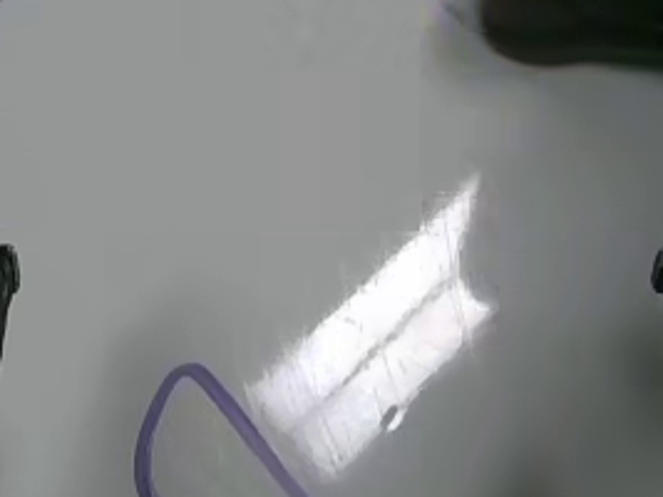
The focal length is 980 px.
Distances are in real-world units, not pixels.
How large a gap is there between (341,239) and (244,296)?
0.02 metres

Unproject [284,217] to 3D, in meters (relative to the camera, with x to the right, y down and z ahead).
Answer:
(-0.008, -0.005, 0.161)

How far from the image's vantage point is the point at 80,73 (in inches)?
6.43

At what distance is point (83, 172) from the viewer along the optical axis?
15.6 cm

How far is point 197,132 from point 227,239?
0.066 ft

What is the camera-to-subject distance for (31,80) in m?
0.16

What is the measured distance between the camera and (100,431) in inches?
5.56

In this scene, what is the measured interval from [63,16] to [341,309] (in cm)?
7.1

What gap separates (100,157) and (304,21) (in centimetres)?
4.6

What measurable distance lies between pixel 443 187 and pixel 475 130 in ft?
0.04

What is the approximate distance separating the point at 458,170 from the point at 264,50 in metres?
0.04

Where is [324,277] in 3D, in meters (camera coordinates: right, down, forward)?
(-0.001, 0.004, 0.158)

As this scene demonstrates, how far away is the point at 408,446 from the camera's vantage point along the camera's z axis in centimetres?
14.6

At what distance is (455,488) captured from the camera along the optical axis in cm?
14.3

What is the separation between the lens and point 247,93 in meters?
0.17

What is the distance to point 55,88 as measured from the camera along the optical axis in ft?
0.53

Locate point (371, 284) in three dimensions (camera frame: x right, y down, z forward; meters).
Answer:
(0.006, 0.006, 0.158)

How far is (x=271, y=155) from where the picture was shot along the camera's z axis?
16.5 centimetres
